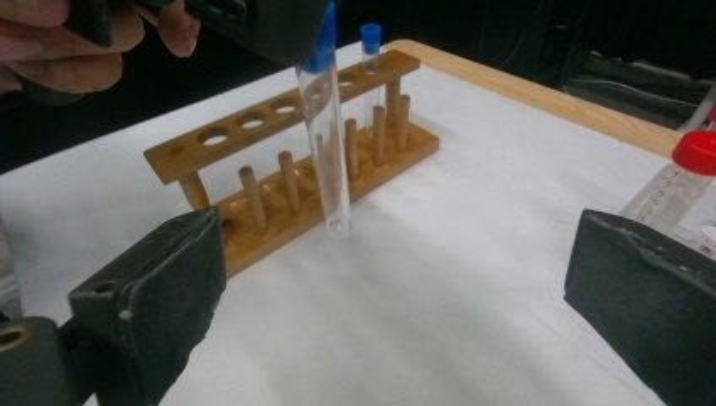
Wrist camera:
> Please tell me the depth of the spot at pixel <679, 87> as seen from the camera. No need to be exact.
164 centimeters
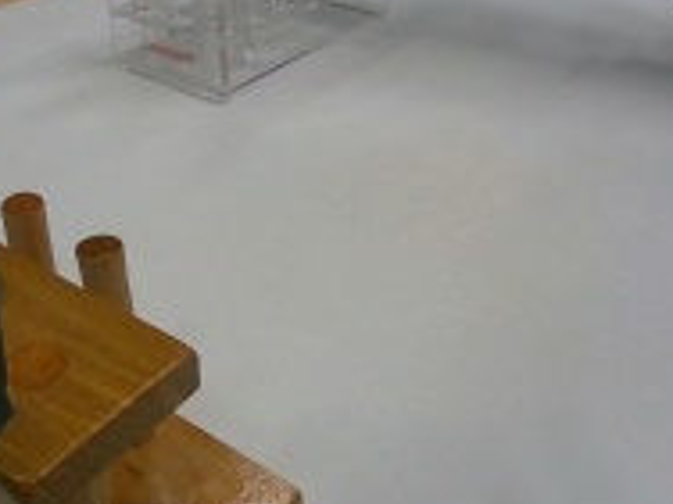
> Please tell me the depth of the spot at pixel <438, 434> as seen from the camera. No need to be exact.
22 centimeters
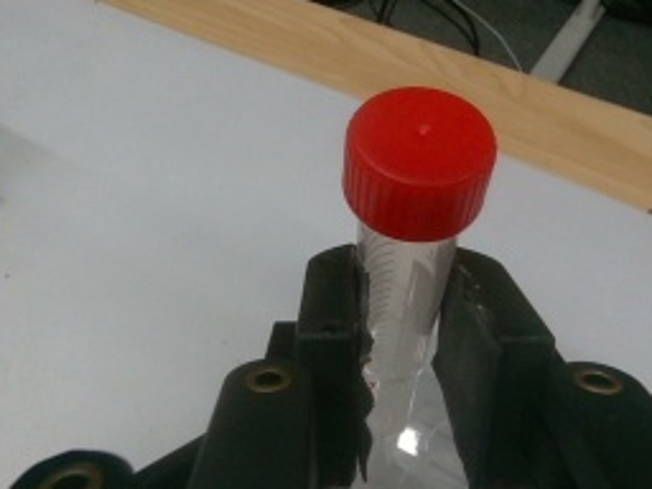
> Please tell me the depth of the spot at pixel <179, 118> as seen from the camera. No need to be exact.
27 centimeters
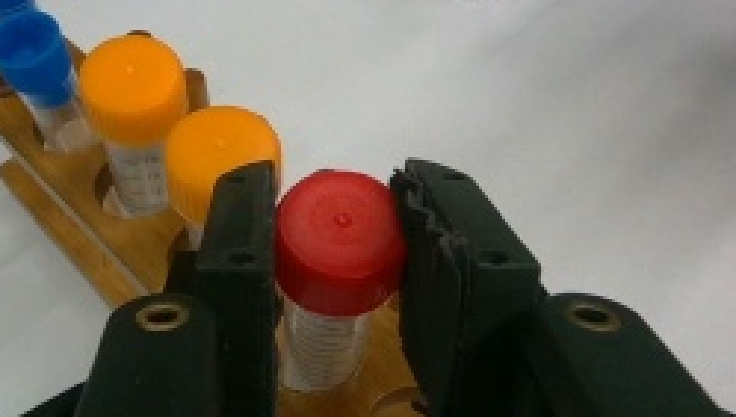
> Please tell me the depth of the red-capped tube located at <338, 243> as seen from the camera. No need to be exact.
8 centimeters
